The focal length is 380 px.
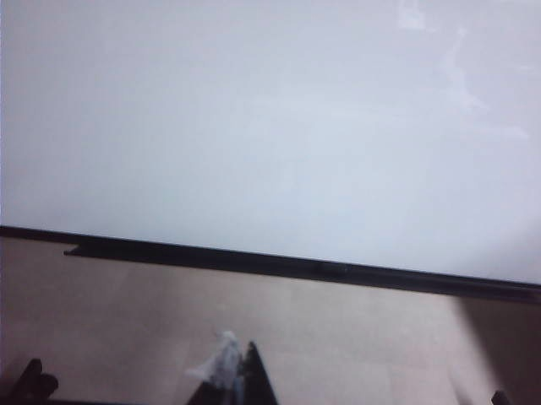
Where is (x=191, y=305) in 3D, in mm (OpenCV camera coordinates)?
(-302, 356, 1345)

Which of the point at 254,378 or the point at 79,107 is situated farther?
the point at 79,107

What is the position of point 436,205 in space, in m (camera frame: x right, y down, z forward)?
(0.191, 0.002, 0.463)

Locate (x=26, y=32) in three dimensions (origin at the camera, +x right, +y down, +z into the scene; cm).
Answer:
(-24.8, -16.9, 37.8)

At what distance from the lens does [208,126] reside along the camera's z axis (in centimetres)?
42.5

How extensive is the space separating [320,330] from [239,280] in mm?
364

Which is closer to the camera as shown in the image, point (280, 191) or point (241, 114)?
point (241, 114)

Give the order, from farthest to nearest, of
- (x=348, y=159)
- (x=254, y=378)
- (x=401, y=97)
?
(x=348, y=159) > (x=401, y=97) > (x=254, y=378)

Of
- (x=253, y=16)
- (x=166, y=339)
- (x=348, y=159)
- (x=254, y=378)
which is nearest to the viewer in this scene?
(x=254, y=378)

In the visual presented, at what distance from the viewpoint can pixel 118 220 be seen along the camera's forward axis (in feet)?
1.587

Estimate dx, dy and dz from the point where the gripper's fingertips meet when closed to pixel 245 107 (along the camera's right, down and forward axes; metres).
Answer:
(-0.026, -0.142, 0.319)

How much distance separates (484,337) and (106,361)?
49.33 inches

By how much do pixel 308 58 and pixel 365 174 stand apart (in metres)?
0.145

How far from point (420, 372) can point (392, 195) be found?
97.4cm

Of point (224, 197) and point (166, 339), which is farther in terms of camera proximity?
point (166, 339)

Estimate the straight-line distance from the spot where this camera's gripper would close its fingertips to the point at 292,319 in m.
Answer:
1.299

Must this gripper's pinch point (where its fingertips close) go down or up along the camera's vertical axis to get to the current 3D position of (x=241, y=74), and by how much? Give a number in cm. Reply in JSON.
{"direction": "up", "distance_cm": 17.2}

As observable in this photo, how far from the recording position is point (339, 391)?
1116 millimetres

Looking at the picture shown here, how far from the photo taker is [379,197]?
0.459m

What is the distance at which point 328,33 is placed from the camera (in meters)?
0.377

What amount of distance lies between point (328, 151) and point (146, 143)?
0.676 feet

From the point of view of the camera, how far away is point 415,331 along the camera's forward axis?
1.354 meters

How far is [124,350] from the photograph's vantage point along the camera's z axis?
115.3 centimetres

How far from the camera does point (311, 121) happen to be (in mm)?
420

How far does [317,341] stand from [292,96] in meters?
1.039

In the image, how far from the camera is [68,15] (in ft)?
1.213

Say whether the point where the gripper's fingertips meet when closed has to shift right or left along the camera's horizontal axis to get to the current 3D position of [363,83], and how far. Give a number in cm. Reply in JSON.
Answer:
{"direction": "right", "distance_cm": 9.8}
